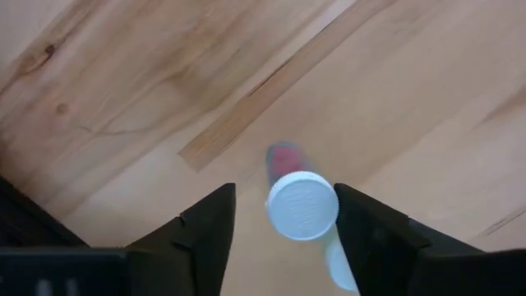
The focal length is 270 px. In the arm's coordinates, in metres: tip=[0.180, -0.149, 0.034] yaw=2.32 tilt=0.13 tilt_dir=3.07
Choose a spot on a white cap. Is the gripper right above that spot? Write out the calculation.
White cap: at (302, 201)
Spot straight below the gripper: (289, 196)
Gap right in the image ≈ 0.003 m
Gap up in the image ≈ 0.002 m
Image right, in the arm's axes = (cos(yaw), sin(yaw)) = (cos(2.32), sin(2.32)) = (-0.681, 0.732)
Image up, in the arm's axes = (-sin(yaw), cos(yaw)) = (-0.732, -0.681)
Move = gap right × image right + gap up × image up = 0.003 × (-0.681, 0.732) + 0.002 × (-0.732, -0.681) = (-0.004, 0.001) m
New position = tip + move = (0.180, -0.149) + (-0.004, 0.001) = (0.176, -0.148) m
Length of the move = √((-0.004)² + 0.001²) = 0.004 m
Lined up (within 0.02 m)? 0.004 < 0.02, so yes
